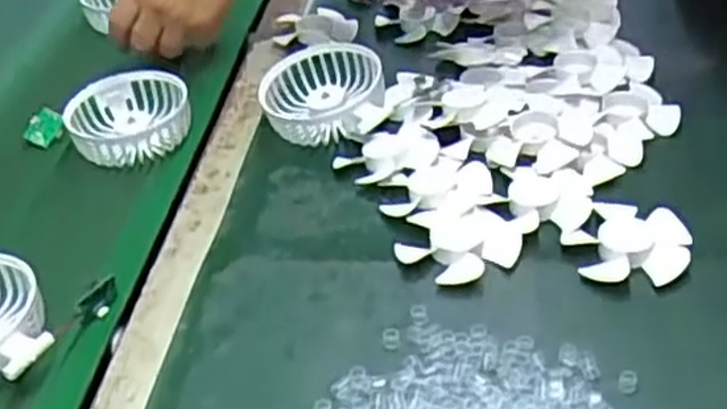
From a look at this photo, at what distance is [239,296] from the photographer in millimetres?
516

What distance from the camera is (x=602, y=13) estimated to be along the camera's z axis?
0.712 meters

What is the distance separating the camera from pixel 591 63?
2.102ft

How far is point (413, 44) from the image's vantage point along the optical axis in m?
0.734

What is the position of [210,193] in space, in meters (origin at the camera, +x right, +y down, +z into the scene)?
(-0.102, -0.008, 0.598)

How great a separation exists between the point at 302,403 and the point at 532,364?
0.116 m

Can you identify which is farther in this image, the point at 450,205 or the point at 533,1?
the point at 533,1

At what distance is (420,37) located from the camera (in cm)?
74.1

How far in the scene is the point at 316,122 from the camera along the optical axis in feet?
2.025

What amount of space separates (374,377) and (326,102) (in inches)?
9.53

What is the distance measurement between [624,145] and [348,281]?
207 mm

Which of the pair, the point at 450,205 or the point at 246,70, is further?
the point at 246,70

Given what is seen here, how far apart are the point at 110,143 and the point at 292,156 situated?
0.127 m

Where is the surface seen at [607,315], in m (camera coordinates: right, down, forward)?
(0.129, 0.059, 0.468)

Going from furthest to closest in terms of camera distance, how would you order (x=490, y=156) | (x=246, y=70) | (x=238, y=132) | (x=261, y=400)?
(x=246, y=70), (x=238, y=132), (x=490, y=156), (x=261, y=400)

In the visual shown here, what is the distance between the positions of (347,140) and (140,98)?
0.187m

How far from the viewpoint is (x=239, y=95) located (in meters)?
0.696

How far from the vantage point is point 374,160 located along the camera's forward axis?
0.589m

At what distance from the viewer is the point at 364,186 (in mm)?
574

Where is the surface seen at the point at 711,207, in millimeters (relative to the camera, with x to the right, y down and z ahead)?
(208, 2, 521)

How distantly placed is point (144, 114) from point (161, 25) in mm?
95

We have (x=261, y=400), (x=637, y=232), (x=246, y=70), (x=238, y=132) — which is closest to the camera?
(x=261, y=400)
